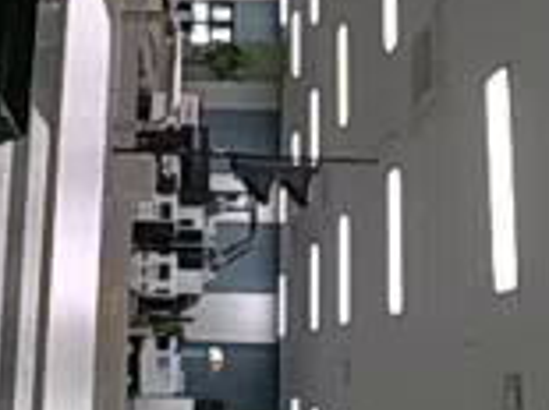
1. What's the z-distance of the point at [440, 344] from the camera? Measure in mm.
5719 mm
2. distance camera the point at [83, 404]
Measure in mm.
1604 mm
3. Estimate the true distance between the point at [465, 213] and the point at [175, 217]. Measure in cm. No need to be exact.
508 cm
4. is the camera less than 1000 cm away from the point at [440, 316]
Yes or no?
yes
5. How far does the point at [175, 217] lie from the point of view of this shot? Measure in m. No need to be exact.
9.77 m
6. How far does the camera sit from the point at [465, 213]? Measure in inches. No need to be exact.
211 in
